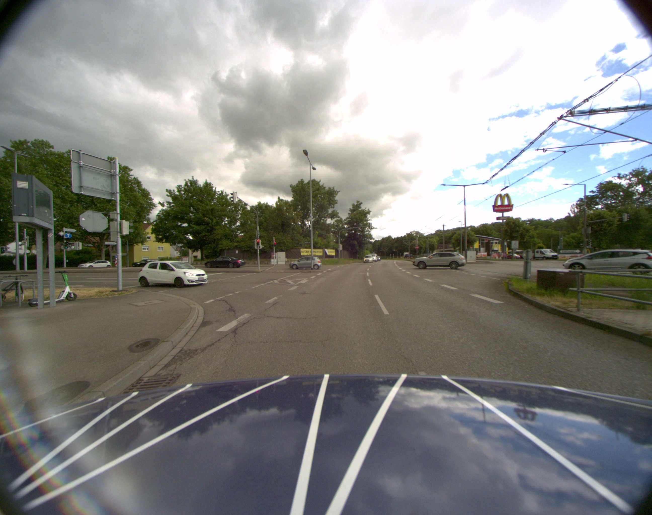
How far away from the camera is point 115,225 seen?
34.0 feet

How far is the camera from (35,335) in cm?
527

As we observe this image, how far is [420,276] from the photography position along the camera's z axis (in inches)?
672

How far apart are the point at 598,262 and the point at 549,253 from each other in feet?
122

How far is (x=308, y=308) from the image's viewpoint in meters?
7.60

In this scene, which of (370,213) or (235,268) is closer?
(235,268)

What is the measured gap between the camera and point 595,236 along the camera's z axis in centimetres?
3908

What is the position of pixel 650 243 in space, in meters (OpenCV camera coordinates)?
(64.20, -3.34, 45.45)

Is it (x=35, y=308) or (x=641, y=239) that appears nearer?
(x=35, y=308)

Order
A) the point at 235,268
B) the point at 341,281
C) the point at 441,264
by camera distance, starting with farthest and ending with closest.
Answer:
the point at 235,268 → the point at 441,264 → the point at 341,281

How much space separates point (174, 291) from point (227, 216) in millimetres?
28558

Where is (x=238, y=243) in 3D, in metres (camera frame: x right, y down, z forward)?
(-13.74, -2.55, 35.30)

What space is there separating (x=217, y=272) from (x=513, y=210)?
61761 millimetres

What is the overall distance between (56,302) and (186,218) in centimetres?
3261

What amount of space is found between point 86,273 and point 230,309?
930 inches

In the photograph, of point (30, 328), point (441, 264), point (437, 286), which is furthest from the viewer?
point (441, 264)

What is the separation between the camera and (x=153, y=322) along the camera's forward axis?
6092 mm

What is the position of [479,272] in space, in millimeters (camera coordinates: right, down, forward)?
(12493, 1055, 18782)

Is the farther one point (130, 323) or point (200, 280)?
point (200, 280)

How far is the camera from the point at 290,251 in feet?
119

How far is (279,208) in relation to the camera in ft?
118

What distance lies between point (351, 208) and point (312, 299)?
160 feet

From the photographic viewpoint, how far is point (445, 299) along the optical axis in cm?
844
